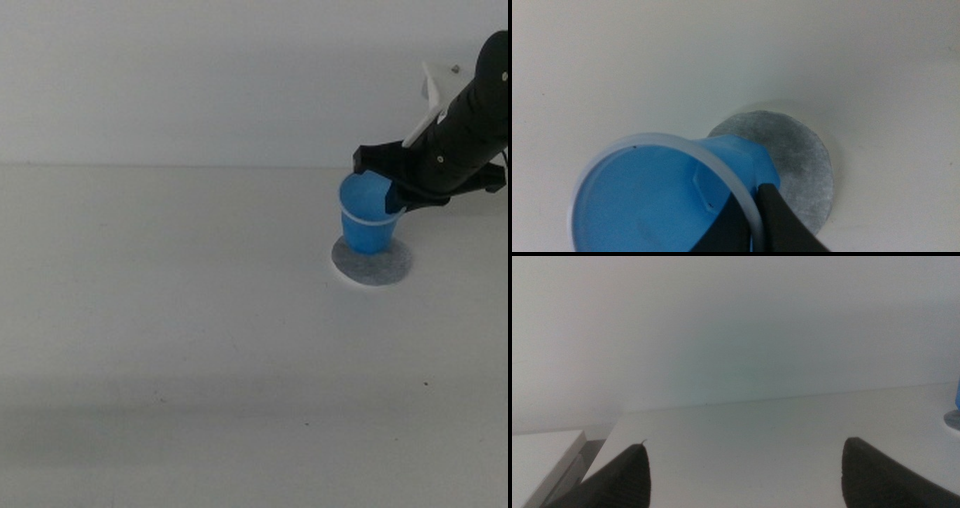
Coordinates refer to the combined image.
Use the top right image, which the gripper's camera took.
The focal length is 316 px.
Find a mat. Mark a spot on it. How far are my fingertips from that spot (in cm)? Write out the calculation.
Where the fingertips would meet: at (750, 212), depth ~ 11.9 cm
Mat: at (799, 154), depth ~ 19.1 cm
Forward = object depth - fingertip depth = 19.1 - 11.9 = 7.2 cm
Right of the fingertips ~ 3.4 cm
Down from the fingertips ~ -1.6 cm
Distance = sqrt(forward**2 + right**2 + down**2) = sqrt(7.2**2 + 3.4**2 + (-1.6)**2) = 8.1 cm
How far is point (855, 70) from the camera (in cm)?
19.3
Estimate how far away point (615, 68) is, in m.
0.24
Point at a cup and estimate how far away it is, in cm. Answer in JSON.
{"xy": [652, 196], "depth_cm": 14.9}
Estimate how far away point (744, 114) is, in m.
0.20
